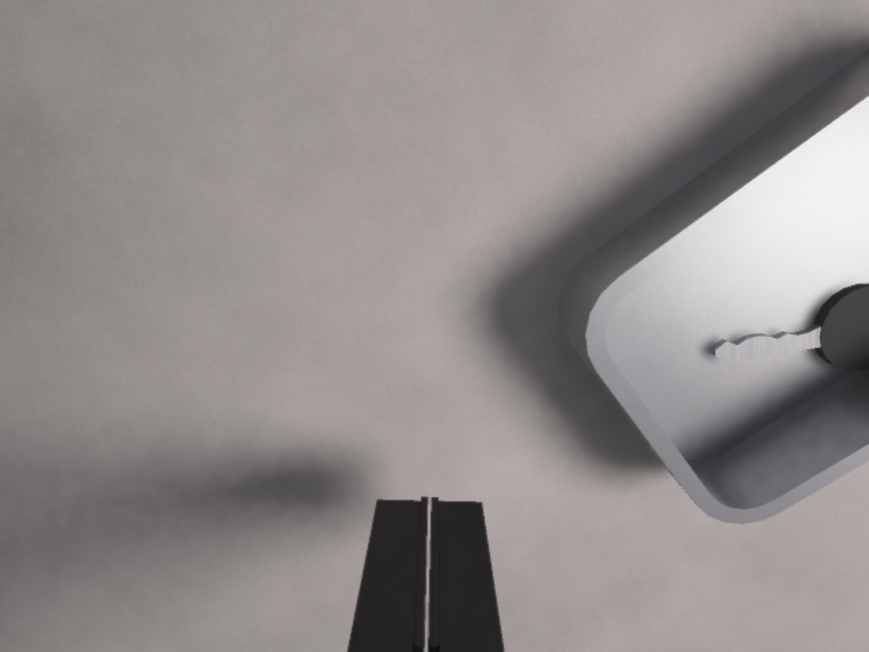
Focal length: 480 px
How much distance separates the camera from the key at (826, 334)? I need it in centimetres. -> About 12.5 centimetres.
Before grasping the key at (826, 334), what lateral and vertical alignment move is needed? I need it in centimetres. -> Jog 10.3 centimetres right and 4.5 centimetres up.
Tell me whether point (74, 300) is above or below the gripper axis in the wrist view, and how far. I need it in centimetres. -> About 5.3 centimetres up.
Gripper-to-point (352, 174) alignment offset, please. I need it in centimetres. -> Roughly 1.9 centimetres left and 8.5 centimetres up.
What is the separation between the fingertips and point (455, 272)? I need it in centimetres. -> The fingertips are 6.6 centimetres from point (455, 272).
